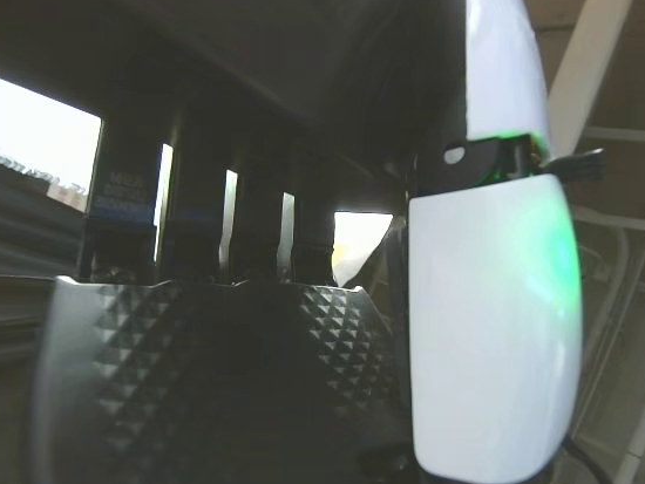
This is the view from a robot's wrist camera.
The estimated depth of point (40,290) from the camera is 60.2 centimeters.
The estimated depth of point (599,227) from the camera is 174.9 centimeters.
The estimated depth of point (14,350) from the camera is 52.8 centimeters.
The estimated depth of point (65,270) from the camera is 66.1 centimeters.
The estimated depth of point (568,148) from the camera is 177.6 centimeters.
